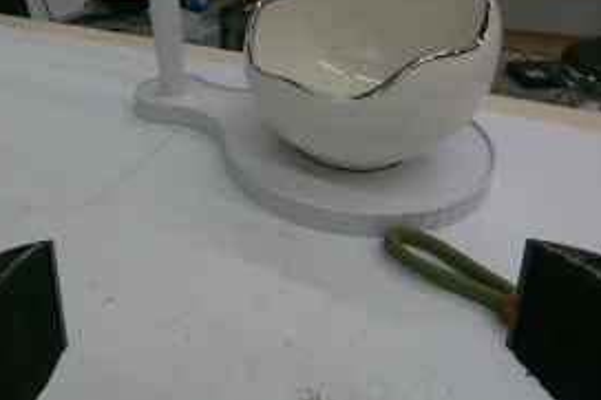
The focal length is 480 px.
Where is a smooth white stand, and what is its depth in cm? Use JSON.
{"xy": [420, 193], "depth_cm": 26.0}
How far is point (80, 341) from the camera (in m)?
0.206
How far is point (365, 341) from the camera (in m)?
0.204
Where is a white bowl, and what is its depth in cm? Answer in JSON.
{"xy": [372, 47], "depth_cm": 30.3}
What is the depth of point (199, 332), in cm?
20.9
